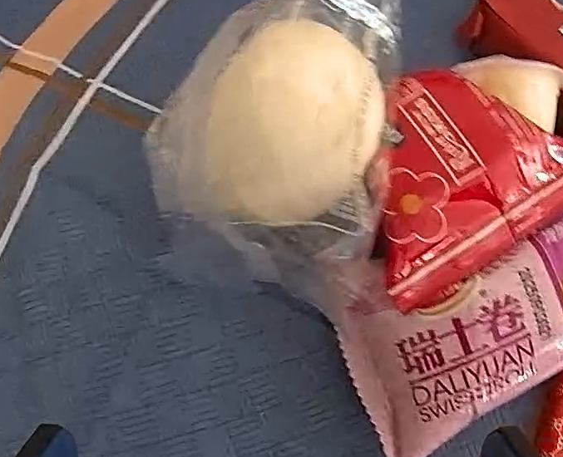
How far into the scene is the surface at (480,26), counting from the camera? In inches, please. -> 7.1
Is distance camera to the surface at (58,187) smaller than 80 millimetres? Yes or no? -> no
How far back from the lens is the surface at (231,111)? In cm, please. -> 11.3
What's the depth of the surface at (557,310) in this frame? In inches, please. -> 4.6
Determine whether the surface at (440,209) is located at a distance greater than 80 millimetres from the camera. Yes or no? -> yes
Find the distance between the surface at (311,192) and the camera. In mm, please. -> 116
